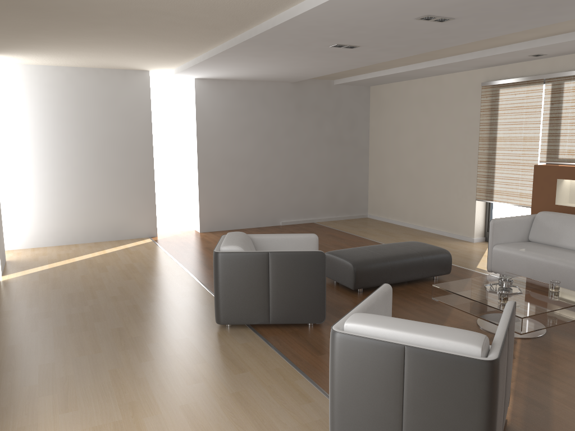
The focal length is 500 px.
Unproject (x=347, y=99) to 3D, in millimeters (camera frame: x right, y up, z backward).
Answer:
(1120, 2152, -9242)

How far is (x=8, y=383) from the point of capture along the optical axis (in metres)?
3.23

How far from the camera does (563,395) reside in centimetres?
303

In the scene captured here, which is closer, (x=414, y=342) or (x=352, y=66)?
(x=414, y=342)

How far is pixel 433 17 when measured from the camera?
4.03 metres

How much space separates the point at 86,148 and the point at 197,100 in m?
1.87

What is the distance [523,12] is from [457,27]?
618 millimetres

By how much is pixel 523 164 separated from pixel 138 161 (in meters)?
5.54

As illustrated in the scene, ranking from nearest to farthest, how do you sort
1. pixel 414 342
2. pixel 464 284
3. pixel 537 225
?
pixel 414 342, pixel 464 284, pixel 537 225

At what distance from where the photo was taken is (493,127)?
6912mm

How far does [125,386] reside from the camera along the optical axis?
3168 mm

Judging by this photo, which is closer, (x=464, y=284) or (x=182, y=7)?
(x=182, y=7)

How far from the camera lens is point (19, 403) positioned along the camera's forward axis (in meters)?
2.98

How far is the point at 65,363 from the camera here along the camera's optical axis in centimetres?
350

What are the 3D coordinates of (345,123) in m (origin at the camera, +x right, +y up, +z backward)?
(1.09, 1.71, -9.30)

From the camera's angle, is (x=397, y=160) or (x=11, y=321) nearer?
(x=11, y=321)

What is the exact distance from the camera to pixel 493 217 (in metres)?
7.37

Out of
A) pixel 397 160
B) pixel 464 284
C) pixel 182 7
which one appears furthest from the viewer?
pixel 397 160

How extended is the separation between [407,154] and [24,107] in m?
6.00

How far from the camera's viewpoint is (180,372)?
132 inches

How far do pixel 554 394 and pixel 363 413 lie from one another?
1478mm

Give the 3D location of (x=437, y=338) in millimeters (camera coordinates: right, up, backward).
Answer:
(652, -535, -2161)

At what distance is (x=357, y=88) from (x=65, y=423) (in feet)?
25.8
